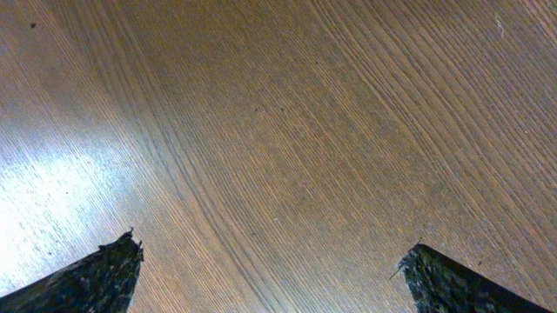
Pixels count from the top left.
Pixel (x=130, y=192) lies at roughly twenty-four centimetres from the camera.
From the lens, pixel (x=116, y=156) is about twenty-four centimetres away.
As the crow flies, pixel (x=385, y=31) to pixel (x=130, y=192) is twenty-four centimetres.
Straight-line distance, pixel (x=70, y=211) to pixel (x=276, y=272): nineteen centimetres.
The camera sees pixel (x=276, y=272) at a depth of twenty-two centimetres.
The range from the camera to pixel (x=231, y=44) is twenty-two centimetres.
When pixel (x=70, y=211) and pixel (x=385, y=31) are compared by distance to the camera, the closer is pixel (x=385, y=31).
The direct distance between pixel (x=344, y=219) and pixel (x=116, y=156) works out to twenty centimetres.
